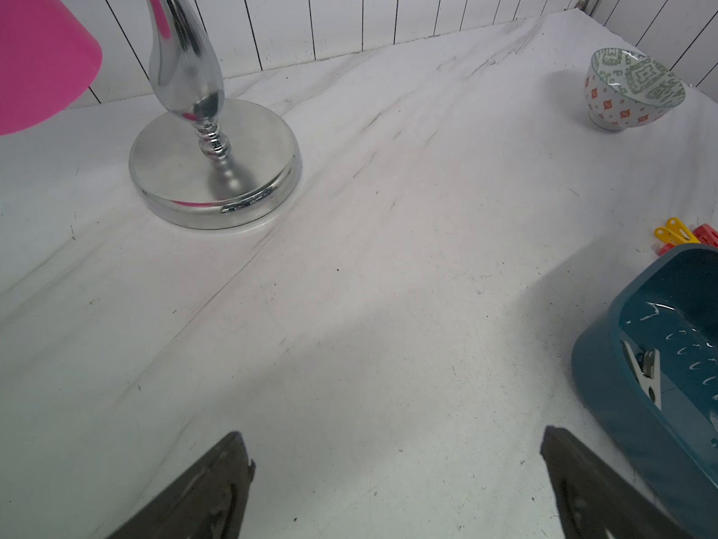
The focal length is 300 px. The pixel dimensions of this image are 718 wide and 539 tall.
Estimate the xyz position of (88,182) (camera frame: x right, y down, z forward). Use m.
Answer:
(-0.239, -0.073, 0.292)

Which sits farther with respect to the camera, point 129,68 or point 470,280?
point 129,68

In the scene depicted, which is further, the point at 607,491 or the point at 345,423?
the point at 345,423

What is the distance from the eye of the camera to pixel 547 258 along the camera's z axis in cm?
27.4

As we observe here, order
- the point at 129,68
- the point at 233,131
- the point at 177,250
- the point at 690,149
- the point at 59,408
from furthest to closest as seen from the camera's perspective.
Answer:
the point at 690,149 > the point at 129,68 > the point at 233,131 > the point at 177,250 > the point at 59,408

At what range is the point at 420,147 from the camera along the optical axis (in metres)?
0.337

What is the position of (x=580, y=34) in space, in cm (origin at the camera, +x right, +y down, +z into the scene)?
(39.1, -39.0, 50.0)

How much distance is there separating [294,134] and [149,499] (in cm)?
28.6

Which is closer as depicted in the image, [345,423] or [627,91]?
[345,423]

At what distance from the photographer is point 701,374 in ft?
0.750

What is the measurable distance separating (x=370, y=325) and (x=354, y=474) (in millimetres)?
93

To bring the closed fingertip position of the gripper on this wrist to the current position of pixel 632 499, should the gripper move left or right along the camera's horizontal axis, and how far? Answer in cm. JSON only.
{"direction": "right", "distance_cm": 5.1}

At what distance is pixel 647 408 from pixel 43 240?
43.8cm

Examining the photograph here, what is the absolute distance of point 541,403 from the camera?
8.45 inches

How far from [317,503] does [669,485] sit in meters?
0.217

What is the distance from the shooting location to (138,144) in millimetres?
290

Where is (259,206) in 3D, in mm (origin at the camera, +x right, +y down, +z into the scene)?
(-87, -52, 276)

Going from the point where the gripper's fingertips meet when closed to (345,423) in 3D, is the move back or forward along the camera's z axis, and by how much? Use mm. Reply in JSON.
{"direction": "forward", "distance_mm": 111}

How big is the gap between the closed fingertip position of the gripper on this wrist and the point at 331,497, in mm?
124

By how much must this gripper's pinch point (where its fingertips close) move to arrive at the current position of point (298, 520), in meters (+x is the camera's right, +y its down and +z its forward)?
(-0.044, 0.087, 0.086)

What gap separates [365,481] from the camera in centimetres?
19.1

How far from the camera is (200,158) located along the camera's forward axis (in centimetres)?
28.3

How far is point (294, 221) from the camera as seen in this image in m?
0.283

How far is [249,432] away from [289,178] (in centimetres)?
20.1

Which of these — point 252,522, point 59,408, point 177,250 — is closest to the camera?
point 252,522

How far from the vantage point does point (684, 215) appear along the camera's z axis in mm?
310

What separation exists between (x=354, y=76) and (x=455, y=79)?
0.139 metres
